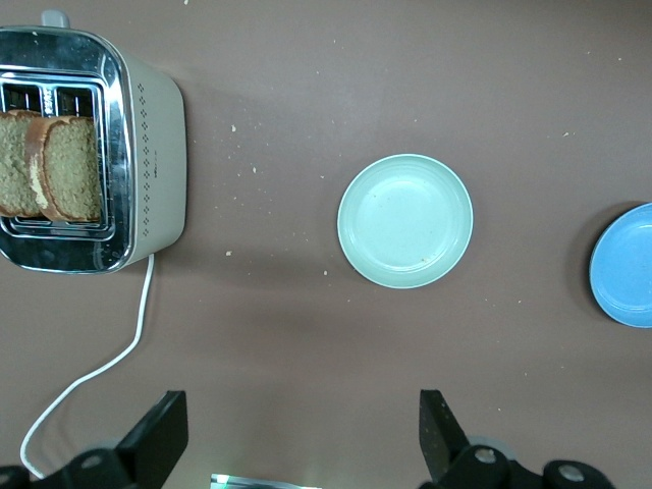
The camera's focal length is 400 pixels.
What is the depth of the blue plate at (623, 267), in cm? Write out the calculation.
True span: about 16.7 cm
Edge pixels: (620, 216), (620, 322)
Span in pixels = 322 - 216 = 106 px
Distance = focal length * true span / span in pixels = 400 * 16.7 / 106 = 63.0 cm
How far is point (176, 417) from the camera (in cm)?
14.1
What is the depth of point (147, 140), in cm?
43.6
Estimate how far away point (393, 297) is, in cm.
61.9
